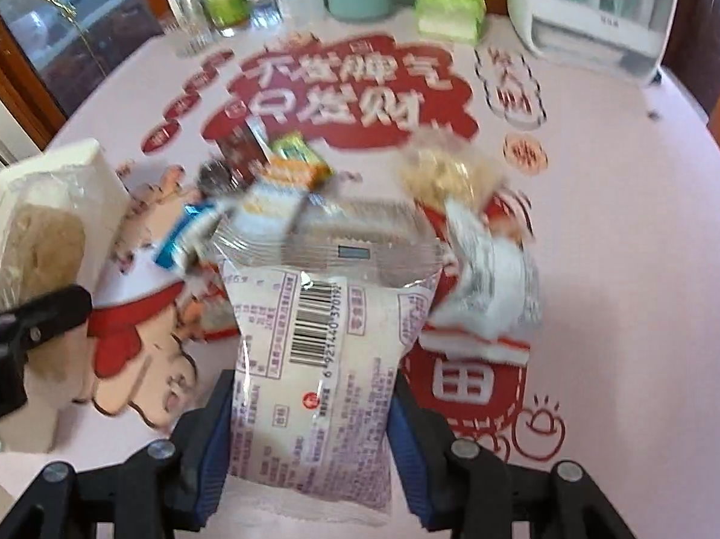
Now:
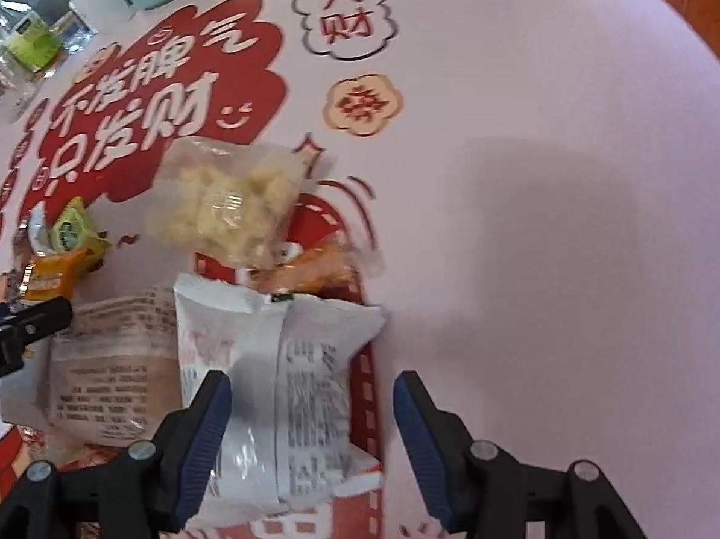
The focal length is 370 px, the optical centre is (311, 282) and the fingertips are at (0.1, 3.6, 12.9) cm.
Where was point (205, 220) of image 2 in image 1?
[448, 179]
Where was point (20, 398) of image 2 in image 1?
[269, 236]
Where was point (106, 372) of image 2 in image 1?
[365, 241]
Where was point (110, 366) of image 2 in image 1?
[369, 238]
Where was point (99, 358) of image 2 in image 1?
[365, 229]
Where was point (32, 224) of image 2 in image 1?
[256, 134]
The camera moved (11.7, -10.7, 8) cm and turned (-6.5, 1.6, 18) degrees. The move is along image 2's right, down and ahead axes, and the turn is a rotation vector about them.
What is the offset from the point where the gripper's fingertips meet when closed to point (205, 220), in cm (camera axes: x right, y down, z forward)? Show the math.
Match in image 1: (448, 179)
Lens distortion: too large to triangulate
Estimated depth ≈ 17.7 cm
Right of the camera ≈ -5.3 cm
Down from the camera ≈ -3.1 cm
Offset = (right, down, depth) − fingertips = (-5.3, -3.1, 17.7) − (0.1, 3.6, 12.9) = (-5.4, -6.7, 4.8) cm
Between the fingers? no
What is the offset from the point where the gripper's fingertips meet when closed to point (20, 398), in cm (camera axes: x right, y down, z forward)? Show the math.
Match in image 1: (269, 236)
Lens distortion: too large to triangulate
Estimated depth ≈ 15.6 cm
Right of the camera ≈ -16.8 cm
Down from the camera ≈ 6.7 cm
Offset = (right, down, depth) − fingertips = (-16.8, 6.7, 15.6) − (0.1, 3.6, 12.9) = (-16.9, 3.1, 2.7) cm
Between the fingers? no
